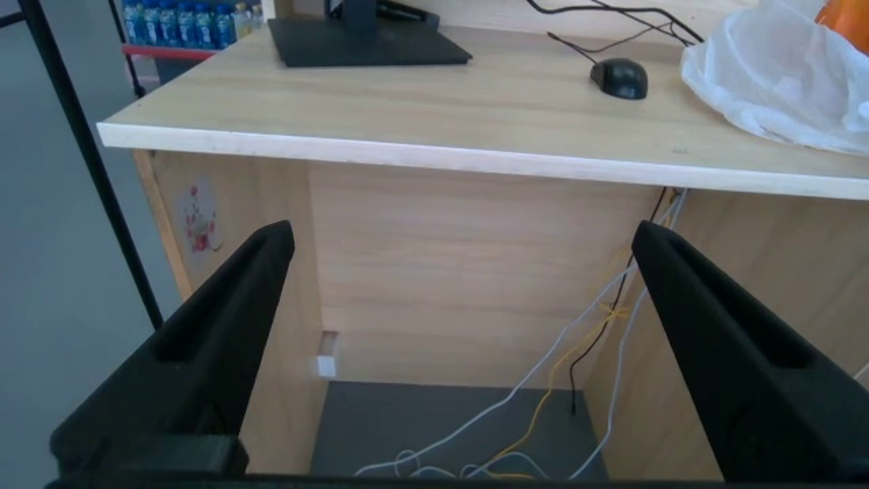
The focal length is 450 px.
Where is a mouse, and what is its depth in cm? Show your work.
Pixel: (619, 76)
Edges: (592, 79), (646, 79)
Size in pixels = 646 - 592 = 54 px
True size ~ 5.8 cm
Distance from the camera = focal length * true size / size in pixels = 450 * 5.8 / 54 = 48.3 cm
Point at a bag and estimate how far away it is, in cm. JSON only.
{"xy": [777, 72], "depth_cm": 40.9}
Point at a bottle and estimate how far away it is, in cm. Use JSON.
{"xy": [170, 34], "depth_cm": 168.7}
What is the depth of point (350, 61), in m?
0.486
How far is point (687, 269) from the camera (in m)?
0.111
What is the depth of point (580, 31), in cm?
73.1
